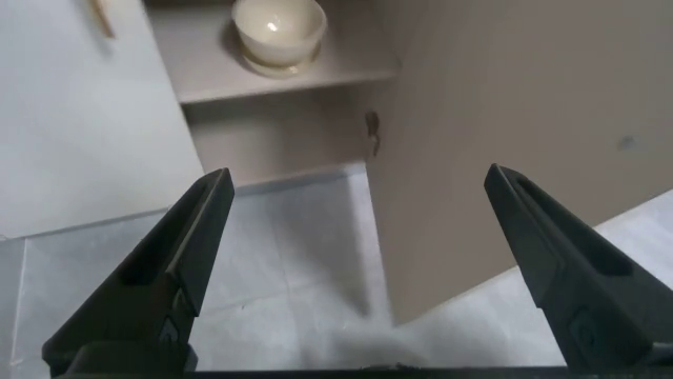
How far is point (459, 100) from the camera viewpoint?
0.47 m

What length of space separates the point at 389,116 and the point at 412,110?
0.09 meters

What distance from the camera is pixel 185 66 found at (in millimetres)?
550

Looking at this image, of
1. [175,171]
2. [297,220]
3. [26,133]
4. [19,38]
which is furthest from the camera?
[297,220]

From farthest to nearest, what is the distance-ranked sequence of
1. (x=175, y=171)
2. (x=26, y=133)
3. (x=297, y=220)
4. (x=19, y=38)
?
(x=297, y=220) > (x=175, y=171) > (x=26, y=133) > (x=19, y=38)

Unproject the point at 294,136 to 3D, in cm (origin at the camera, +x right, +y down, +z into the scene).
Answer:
(-9.8, -14.3, 85.0)

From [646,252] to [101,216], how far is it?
1.43 meters

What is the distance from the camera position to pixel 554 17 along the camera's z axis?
32.5 cm

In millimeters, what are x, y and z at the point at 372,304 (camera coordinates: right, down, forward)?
(90, 261, 807)

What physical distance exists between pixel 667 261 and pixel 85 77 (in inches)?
55.92

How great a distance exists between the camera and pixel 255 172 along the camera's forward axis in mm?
796

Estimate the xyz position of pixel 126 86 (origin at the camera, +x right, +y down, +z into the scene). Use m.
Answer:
(-0.277, -0.143, 0.454)

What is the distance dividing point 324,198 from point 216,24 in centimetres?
48.0

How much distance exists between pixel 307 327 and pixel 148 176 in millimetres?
457

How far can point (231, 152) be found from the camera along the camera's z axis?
2.645 feet

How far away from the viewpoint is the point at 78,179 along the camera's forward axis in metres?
0.59

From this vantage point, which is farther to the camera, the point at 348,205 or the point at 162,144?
the point at 348,205

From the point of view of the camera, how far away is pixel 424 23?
20.08 inches

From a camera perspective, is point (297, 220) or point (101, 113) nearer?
point (101, 113)

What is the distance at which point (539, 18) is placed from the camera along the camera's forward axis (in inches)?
13.34

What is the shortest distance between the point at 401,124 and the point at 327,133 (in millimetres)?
267

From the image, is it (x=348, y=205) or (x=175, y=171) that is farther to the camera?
(x=348, y=205)

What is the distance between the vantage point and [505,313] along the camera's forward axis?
2.746ft
